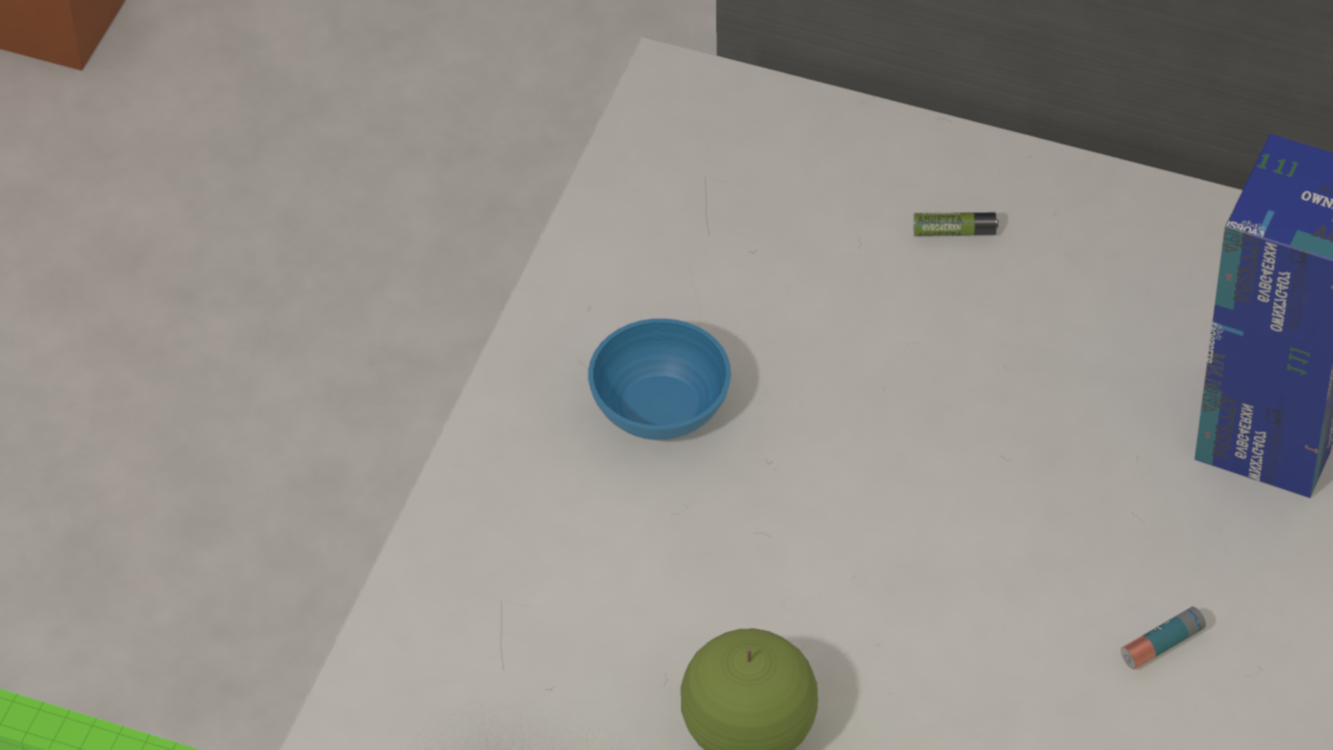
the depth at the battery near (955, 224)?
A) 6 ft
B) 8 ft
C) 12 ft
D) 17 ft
B
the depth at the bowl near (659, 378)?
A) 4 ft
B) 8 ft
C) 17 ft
B
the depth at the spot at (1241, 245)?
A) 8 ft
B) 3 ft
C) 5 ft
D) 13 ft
A
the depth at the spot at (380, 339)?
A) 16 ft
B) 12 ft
B
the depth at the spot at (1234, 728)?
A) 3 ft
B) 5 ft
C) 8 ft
C
